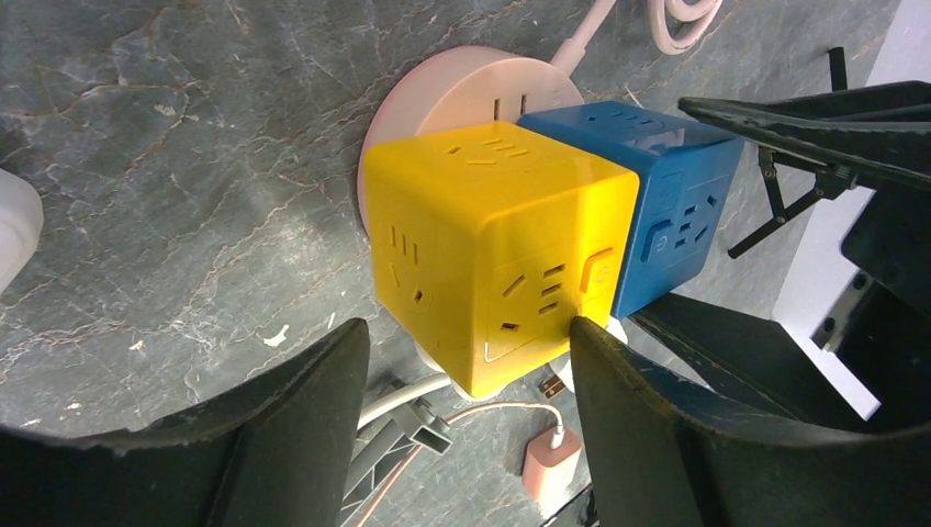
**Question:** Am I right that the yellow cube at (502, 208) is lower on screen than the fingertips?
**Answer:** No.

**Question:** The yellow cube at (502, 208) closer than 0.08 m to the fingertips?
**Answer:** Yes.

